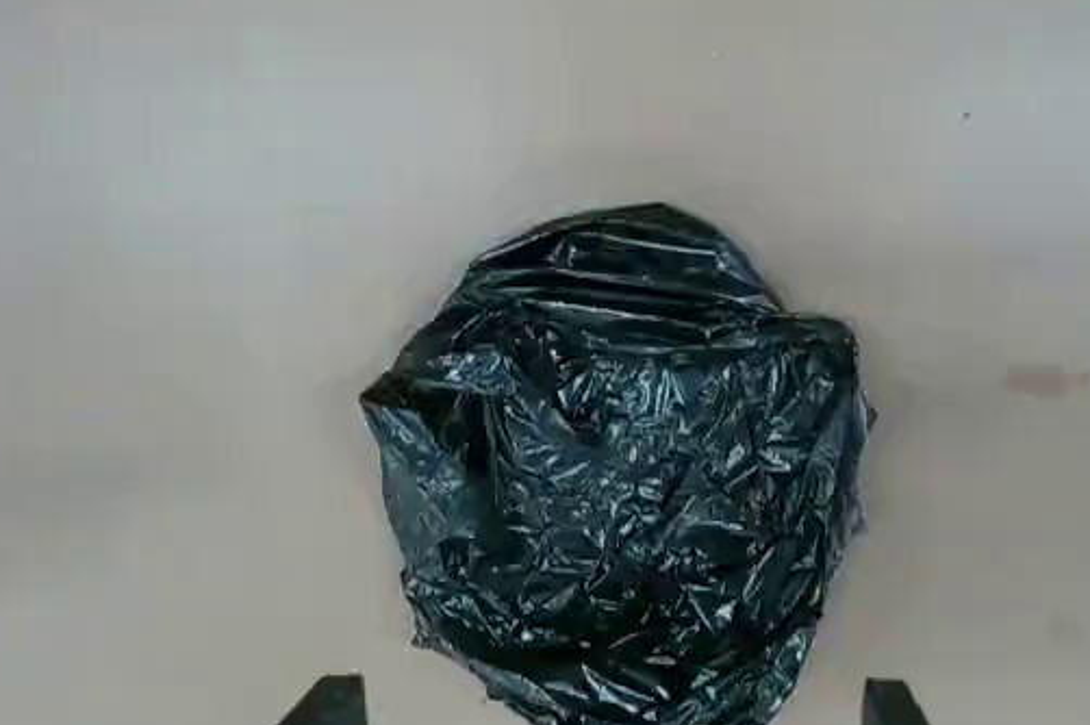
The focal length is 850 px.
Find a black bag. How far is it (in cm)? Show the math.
Location: (619, 439)
Edges: (418, 334), (819, 614)
Apparent span = √((819 − 418)² + (614 − 334)²) = 489 px
Actual span ≈ 33.0 cm
Depth = focal length × actual span / apparent span = 850 × 33.0 / 489 = 57.4 cm
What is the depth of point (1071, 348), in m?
0.603
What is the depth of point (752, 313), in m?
0.542
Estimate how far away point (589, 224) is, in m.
0.535
